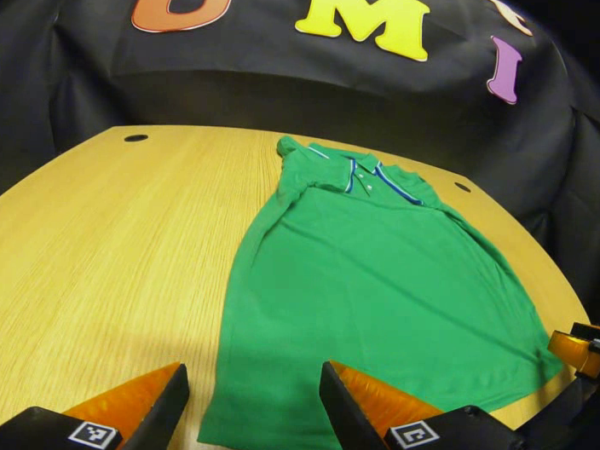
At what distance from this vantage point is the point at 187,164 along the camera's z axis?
40.2 centimetres

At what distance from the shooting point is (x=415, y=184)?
504mm

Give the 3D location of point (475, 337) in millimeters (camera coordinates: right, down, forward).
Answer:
(178, 113, 204)

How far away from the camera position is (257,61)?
0.532 m

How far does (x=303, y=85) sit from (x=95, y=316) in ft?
2.121

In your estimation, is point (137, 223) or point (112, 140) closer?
point (137, 223)

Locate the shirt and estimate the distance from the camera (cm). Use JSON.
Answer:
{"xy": [373, 306], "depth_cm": 21.8}

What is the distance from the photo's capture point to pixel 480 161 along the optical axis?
70.2cm

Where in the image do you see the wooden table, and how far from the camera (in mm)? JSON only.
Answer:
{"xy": [74, 272], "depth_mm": 170}

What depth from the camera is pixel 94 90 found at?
494 mm

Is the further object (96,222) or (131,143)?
(131,143)

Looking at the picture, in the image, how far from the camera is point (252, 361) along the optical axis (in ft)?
0.494

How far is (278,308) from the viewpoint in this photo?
19.6 centimetres

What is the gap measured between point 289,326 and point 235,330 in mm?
39

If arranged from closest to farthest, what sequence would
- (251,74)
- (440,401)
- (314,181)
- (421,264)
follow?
(440,401)
(421,264)
(314,181)
(251,74)

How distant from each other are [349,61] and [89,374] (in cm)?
75.1

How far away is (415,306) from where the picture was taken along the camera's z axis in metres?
0.227

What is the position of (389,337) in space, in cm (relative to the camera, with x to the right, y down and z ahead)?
(7.5, 9.8, 19.1)

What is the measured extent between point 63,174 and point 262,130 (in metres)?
0.470
